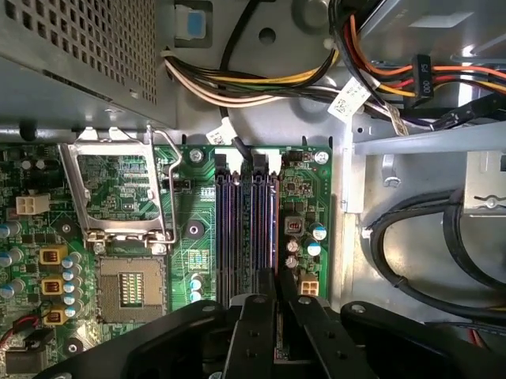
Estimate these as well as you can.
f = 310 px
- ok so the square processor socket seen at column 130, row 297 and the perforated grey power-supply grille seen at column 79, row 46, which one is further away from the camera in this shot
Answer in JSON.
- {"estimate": "square processor socket"}
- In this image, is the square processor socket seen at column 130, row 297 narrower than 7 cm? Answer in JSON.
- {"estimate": true}
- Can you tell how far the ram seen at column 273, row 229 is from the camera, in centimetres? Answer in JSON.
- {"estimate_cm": 16.8}
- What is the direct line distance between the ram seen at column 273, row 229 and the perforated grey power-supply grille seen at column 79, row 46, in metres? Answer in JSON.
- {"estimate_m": 0.119}
